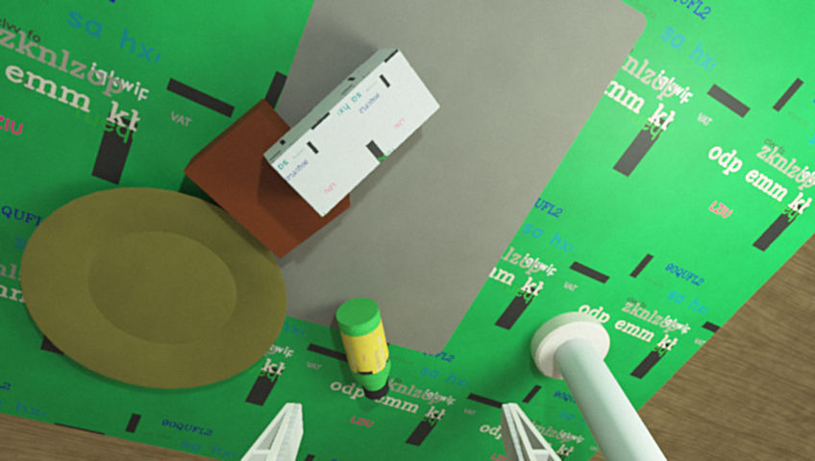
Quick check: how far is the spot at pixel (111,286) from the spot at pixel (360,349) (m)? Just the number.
0.250
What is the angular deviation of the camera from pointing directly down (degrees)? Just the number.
31
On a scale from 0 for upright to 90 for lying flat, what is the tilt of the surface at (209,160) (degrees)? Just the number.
90
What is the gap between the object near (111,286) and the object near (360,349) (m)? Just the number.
0.051
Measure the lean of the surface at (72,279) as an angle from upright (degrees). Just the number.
71
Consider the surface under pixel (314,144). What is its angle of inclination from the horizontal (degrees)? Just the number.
18
